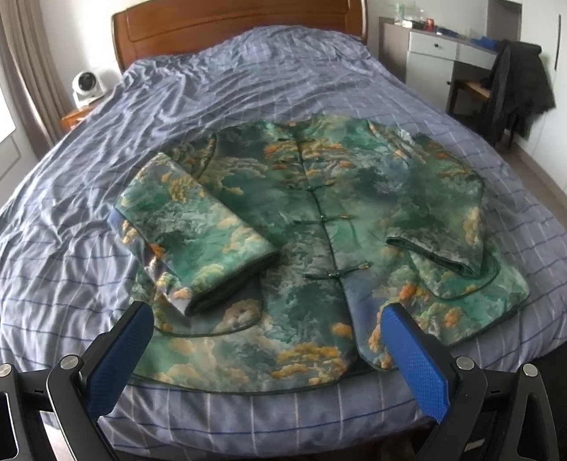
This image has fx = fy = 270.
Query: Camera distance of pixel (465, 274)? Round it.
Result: Approximately 12 inches.
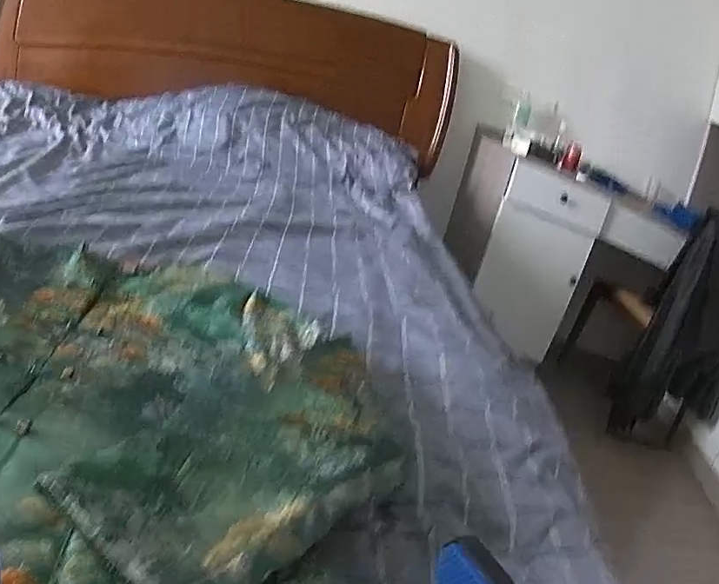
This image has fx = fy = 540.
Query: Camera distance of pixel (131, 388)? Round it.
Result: Approximately 18 inches.
